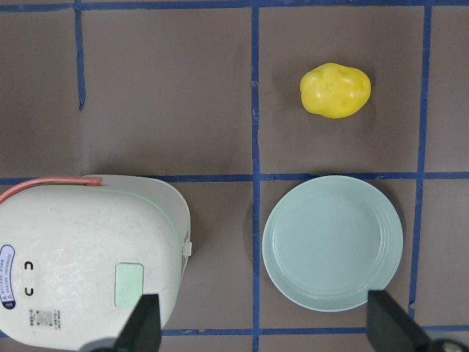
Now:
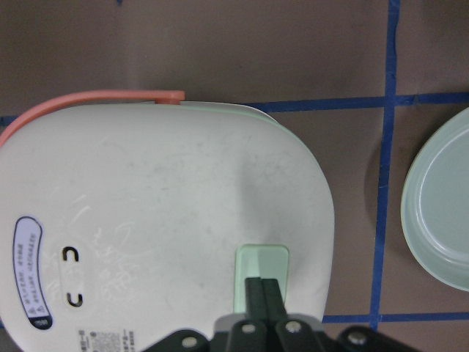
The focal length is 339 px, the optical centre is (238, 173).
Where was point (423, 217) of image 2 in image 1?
[281, 256]
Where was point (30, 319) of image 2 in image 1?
[3, 302]
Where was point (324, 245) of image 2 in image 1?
[164, 264]
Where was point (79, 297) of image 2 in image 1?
[31, 290]
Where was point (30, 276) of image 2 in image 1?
[5, 278]
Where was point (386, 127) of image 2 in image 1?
[255, 194]
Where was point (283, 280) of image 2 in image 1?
[141, 281]
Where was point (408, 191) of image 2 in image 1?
[268, 237]
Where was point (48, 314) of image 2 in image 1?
[13, 299]
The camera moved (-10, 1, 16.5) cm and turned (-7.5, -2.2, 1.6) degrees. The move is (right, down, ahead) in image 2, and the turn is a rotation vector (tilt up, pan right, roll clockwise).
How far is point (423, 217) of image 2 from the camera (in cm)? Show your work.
In image 1: (281, 256)
Lens distortion: small
Corrected for the turn = (281, 256) rotated by (7.5, 2.2, -1.6) degrees = (295, 209)
Parallax in x = 295 - 423 = -128 px
Pixels from centre = 295 - 238 = 57 px
Depth = (focal length · move right - pixels from centre · move ahead) / parallax = (339 · (-10) - 57 · 16.5) / (-128) = (-3390 - 940.5) / (-128) = -4330.5 / (-128) = 33.8 cm
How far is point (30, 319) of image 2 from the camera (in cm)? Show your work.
In image 1: (3, 302)
Lens distortion: small
Corrected for the turn = (3, 302) rotated by (7.5, 2.2, -1.6) degrees = (33, 257)
Parallax in y = 257 - 319 = -62 px
Pixels from centre = 257 - 173 = 84 px
Depth = (focal length · move down - pixels from centre · move ahead) / parallax = (339 · 1 - 84 · 16.5) / (-62) = (339 - 1386) / (-62) = -1047 / (-62) = 16.9 cm
